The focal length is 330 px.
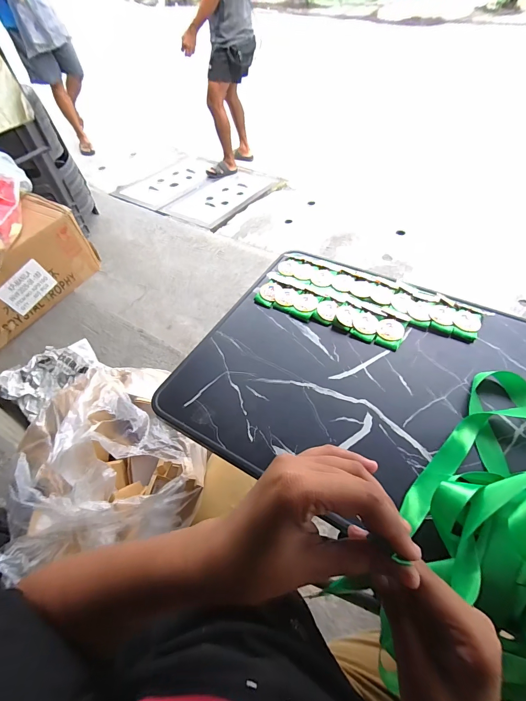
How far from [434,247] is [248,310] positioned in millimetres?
1790

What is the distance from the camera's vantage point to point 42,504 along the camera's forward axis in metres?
0.413

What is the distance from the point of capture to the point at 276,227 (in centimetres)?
202.3

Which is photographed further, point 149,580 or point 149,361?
point 149,361

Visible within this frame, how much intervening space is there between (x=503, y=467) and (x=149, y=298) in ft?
4.877

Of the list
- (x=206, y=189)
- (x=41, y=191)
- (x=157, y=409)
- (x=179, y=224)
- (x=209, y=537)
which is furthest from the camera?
(x=206, y=189)

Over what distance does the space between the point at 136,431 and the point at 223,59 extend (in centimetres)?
226.8

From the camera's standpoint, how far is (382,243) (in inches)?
75.27

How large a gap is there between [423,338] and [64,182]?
6.162 feet

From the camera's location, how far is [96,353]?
1.056 metres

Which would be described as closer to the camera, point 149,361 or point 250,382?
point 250,382

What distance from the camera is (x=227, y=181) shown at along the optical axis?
7.912ft

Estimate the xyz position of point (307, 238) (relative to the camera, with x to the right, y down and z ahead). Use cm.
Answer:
(26.4, -66.6, 194.4)

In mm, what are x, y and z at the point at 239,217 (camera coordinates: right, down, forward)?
(-155, -864, 2115)

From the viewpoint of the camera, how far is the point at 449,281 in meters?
1.673

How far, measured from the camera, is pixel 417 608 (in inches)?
7.61

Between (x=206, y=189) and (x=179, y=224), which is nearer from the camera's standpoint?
(x=179, y=224)

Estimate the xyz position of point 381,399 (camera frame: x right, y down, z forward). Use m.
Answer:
(0.150, 0.062, 0.414)

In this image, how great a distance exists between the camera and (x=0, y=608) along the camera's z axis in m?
0.243

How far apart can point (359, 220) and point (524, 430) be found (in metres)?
1.947

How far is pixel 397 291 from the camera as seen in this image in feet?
1.720

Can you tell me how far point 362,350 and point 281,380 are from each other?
0.125m

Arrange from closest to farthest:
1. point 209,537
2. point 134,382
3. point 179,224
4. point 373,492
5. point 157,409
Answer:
point 373,492 → point 209,537 → point 157,409 → point 134,382 → point 179,224
